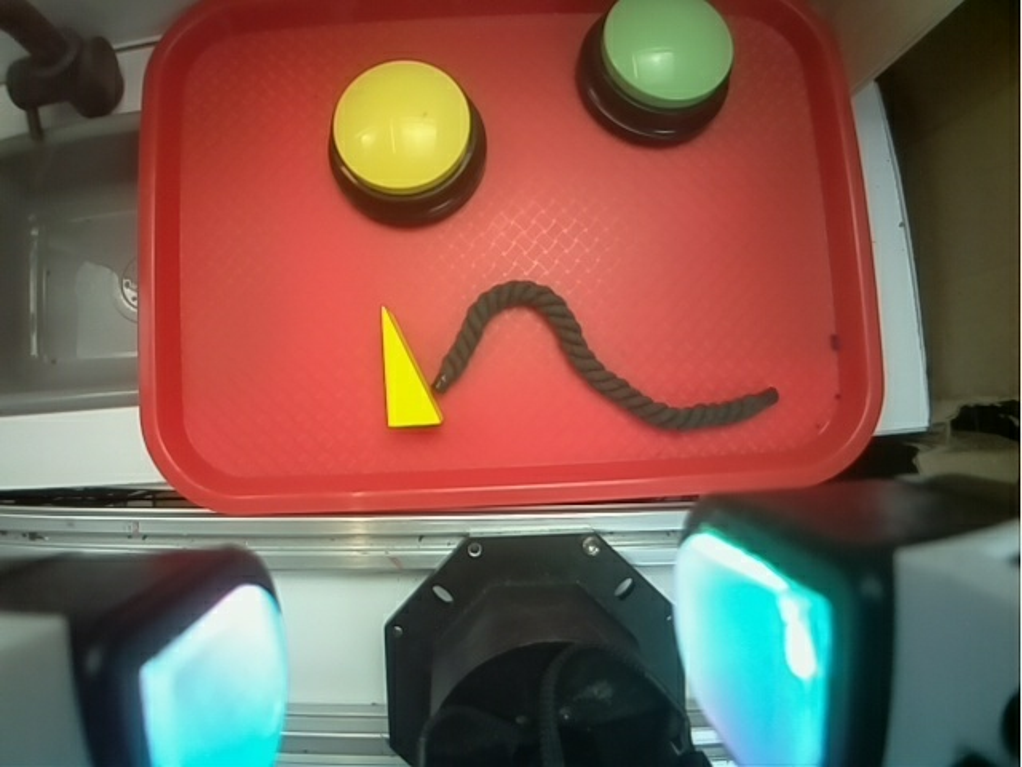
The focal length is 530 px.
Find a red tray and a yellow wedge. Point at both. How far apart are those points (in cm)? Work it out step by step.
Red tray: pixel (288, 464), depth ≈ 29.8 cm
Yellow wedge: pixel (406, 376), depth ≈ 26.9 cm
Gap across the image ≈ 8.7 cm
Depth gap = 29.8 - 26.9 = 2.9 cm
Straight-line distance = √(gap across the image² + depth gap²) = √(8.7² + 2.9²) = 9.2 cm
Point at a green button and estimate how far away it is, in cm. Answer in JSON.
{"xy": [658, 63], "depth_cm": 27.1}
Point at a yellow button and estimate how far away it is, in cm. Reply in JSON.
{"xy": [406, 133], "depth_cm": 26.5}
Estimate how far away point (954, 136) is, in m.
0.28
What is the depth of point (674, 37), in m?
0.27
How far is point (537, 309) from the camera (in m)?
0.29
